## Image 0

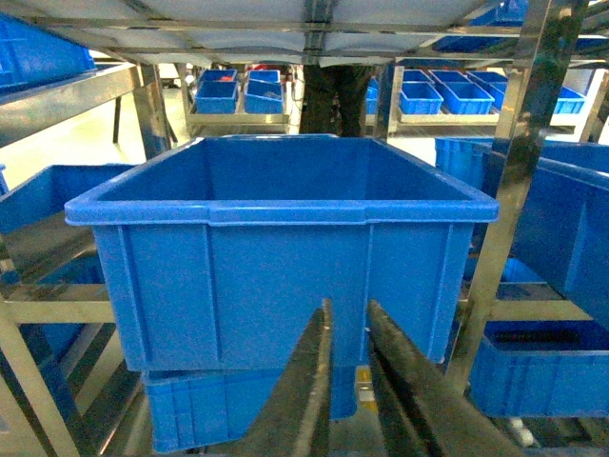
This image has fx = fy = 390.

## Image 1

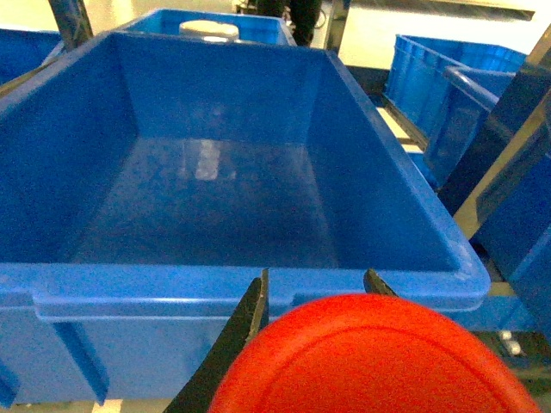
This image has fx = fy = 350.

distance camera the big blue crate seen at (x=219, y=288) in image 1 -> About 166 mm from the camera.
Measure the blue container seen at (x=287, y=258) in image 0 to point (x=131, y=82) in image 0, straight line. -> Roughly 866 mm.
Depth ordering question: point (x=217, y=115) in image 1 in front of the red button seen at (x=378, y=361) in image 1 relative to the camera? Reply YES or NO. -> NO.
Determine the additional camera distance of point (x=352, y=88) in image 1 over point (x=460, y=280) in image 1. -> Point (x=352, y=88) in image 1 is farther by 235 mm.
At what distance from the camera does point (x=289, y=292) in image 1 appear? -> It's about 169 mm away.
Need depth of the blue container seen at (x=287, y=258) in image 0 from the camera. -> The blue container seen at (x=287, y=258) in image 0 sits about 316 mm away.
